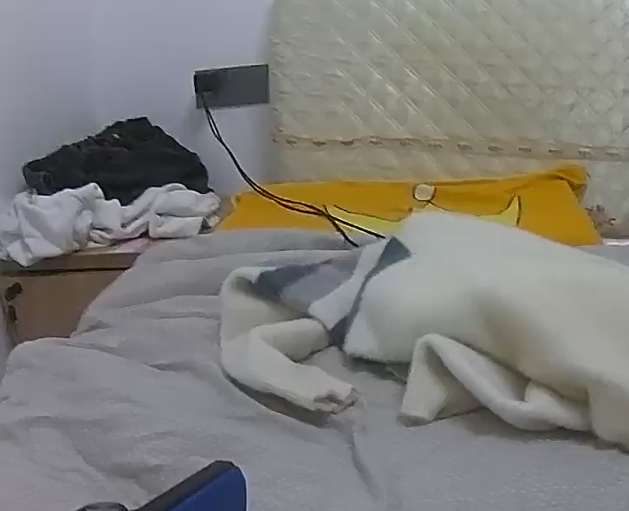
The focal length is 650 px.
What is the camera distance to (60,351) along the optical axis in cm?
66.9

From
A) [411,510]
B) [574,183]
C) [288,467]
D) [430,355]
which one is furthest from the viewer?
[574,183]

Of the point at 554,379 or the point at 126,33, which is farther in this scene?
the point at 126,33

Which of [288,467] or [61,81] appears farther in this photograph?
[61,81]

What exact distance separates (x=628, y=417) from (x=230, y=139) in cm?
110.9

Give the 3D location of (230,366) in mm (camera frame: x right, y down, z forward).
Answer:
(-80, 101, 596)

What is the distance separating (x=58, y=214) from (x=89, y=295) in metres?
0.151

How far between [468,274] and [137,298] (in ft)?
1.471

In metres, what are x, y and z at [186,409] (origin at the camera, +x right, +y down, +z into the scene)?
(-0.117, 0.132, 0.560)

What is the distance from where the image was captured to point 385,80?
1210 millimetres

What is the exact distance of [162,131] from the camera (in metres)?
1.416

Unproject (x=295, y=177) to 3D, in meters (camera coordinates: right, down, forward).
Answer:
(-0.041, -0.154, 1.284)

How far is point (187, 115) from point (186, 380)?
0.914m

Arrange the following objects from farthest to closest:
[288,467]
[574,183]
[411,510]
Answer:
[574,183] > [288,467] > [411,510]

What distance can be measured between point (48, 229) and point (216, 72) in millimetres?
512

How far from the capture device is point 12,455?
0.517 metres

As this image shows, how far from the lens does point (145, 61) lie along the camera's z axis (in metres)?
1.401

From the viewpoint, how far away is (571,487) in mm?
407

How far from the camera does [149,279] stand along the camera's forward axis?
0.861m

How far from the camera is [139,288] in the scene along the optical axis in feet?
2.756

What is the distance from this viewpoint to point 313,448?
0.501 meters

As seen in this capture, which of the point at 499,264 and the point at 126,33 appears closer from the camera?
the point at 499,264

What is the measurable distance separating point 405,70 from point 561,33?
1.000ft
